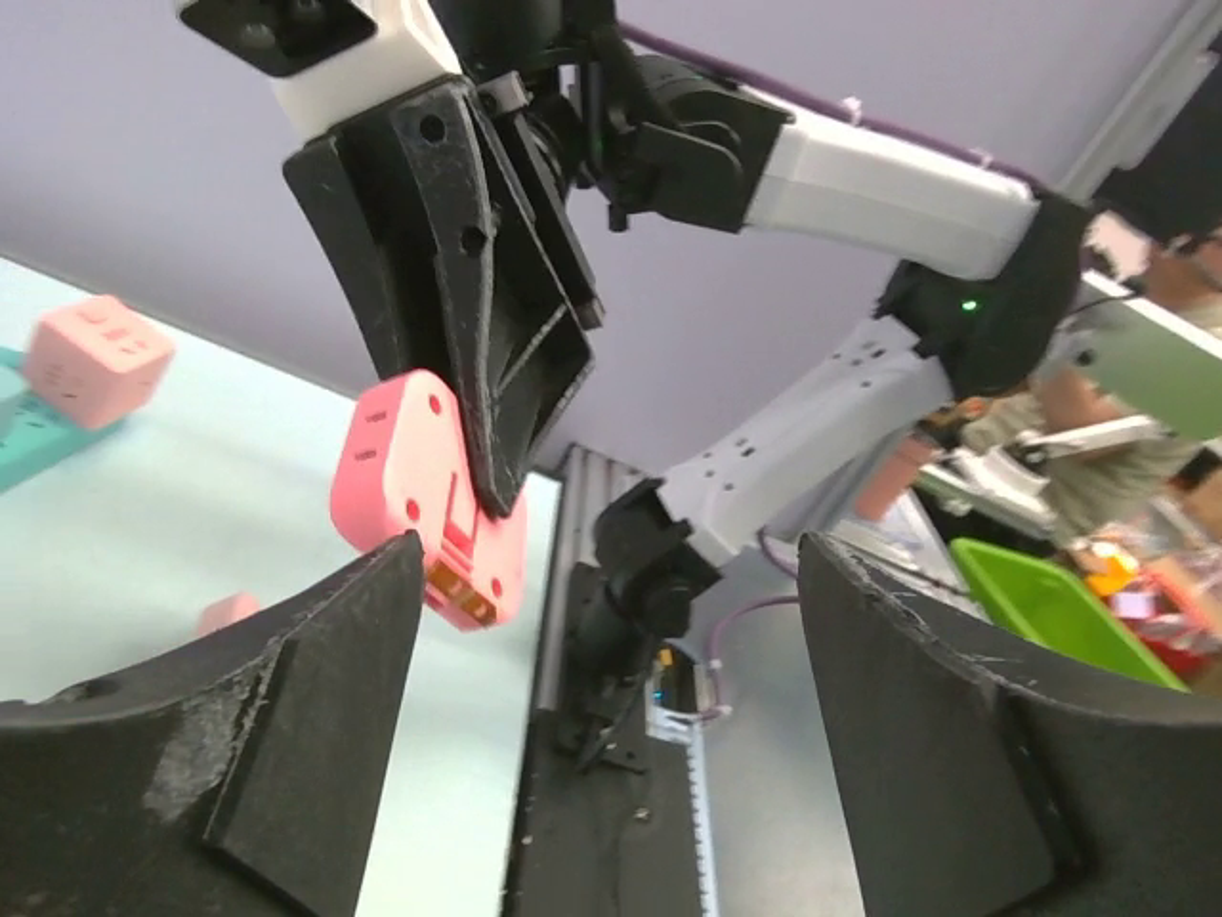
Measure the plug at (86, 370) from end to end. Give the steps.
Actual size ~ 8.3 cm
Opposite edges: (58, 410), (131, 309)
Size in pixels = sqrt((131 - 58)**2 + (410 - 309)**2) = 125 px
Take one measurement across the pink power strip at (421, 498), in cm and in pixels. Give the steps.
Actual size ~ 7.2 cm
Opposite edges: (356, 407), (507, 620)
Size in pixels = sqrt((507 - 356)**2 + (620 - 407)**2) = 261 px
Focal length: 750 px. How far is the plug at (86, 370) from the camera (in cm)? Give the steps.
Distance = focal length * actual size / size in pixels = 750 * 8.3 / 125 = 49.8 cm
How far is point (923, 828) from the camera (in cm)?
8.9
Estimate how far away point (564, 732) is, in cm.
50.1
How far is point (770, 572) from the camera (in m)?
0.814
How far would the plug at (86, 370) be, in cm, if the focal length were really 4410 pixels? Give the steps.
Distance = focal length * actual size / size in pixels = 4410 * 8.3 / 125 = 292.8 cm
